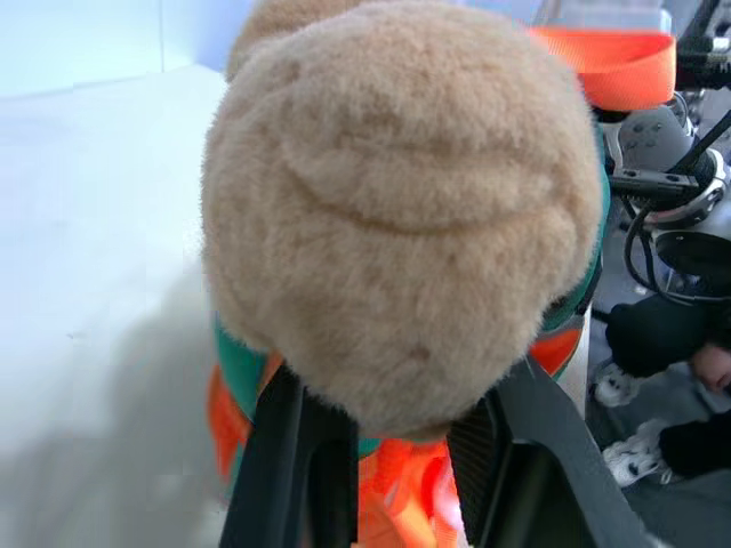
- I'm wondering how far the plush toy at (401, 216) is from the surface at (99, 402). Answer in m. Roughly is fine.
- Around 0.31 m.
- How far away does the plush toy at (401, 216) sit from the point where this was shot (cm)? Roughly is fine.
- Around 6 cm.
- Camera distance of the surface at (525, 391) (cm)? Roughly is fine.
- Around 6 cm.
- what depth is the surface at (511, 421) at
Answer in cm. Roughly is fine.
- Around 6 cm.
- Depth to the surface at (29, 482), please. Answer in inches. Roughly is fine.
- Around 10 in.
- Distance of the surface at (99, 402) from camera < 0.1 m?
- No.
